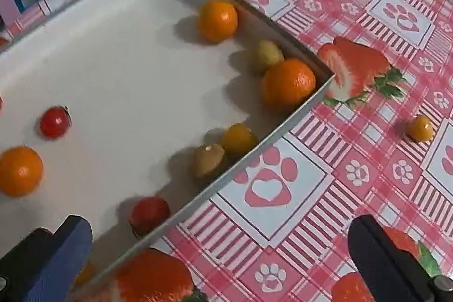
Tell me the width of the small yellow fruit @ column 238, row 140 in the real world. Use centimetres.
2.1 centimetres
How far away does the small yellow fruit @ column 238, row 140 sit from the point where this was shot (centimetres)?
19.0 centimetres
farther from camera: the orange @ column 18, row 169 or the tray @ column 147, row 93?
the tray
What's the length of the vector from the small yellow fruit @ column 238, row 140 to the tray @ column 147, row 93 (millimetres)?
85 millimetres
